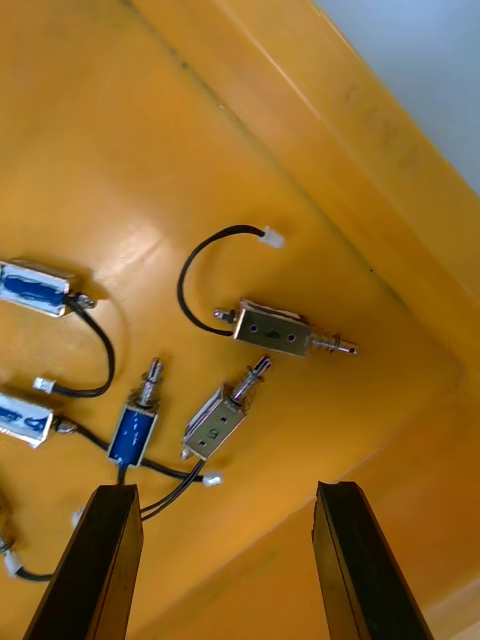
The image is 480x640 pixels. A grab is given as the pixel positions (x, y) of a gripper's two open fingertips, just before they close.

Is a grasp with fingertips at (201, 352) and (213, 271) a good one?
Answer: No

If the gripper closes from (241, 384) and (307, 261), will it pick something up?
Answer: No

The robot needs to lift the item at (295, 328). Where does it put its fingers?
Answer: [[268, 356], [290, 295]]

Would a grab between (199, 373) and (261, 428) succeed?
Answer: Yes

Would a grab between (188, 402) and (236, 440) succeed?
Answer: Yes

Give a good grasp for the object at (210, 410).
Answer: [[199, 375], [263, 424]]

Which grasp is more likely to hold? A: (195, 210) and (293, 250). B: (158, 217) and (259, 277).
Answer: B

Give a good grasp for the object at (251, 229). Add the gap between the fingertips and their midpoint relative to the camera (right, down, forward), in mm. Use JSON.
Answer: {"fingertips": [[165, 243], [230, 275]], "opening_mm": 29, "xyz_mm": [-13, -20, 156]}

